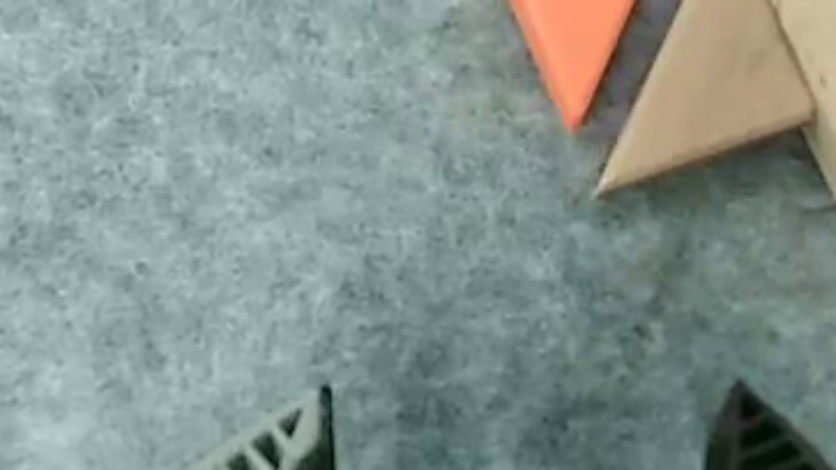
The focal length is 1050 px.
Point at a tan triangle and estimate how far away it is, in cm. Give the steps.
Pixel: (708, 77)
Edge pixels: (659, 54), (807, 122)
Size in the image = sqrt((807 - 659)^2 + (122 - 54)^2) = 163 px
Real size ≈ 2.2 cm
Depth = focal length * real size / size in the image = 1050 * 2.2 / 163 = 14.2 cm
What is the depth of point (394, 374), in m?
0.137
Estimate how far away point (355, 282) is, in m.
0.141
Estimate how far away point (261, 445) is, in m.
0.111
